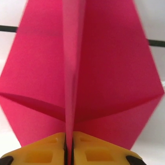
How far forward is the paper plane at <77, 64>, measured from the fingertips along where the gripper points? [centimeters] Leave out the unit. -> 2.8
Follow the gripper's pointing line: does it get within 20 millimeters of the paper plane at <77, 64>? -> No.
